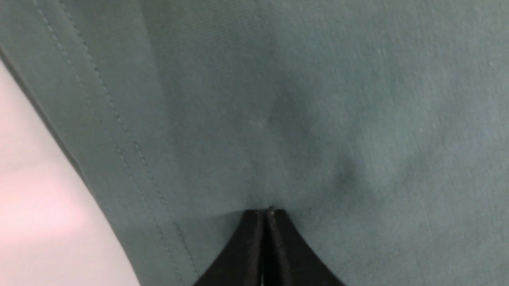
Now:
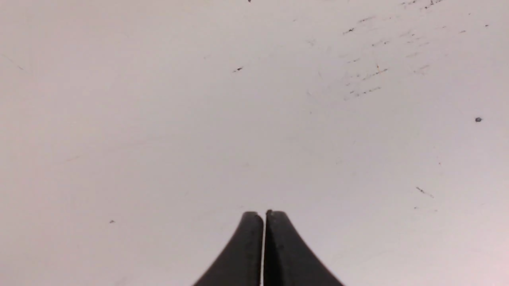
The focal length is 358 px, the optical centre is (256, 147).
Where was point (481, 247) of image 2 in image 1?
out of view
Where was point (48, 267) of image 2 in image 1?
out of view
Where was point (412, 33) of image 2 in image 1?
out of view
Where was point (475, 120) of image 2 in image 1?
out of view
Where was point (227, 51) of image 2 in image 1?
out of view
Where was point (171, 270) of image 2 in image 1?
out of view
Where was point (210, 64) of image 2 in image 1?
out of view
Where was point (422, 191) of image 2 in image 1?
out of view
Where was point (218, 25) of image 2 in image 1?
out of view
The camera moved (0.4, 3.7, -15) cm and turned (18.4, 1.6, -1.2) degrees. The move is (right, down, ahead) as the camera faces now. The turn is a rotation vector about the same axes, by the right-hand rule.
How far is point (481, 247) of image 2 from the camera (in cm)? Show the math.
Match in image 1: out of view, so can't triangulate
Depth ≈ 25.5 cm
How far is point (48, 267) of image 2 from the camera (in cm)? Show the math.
Match in image 1: out of view, so can't triangulate
Depth ≈ 26.5 cm
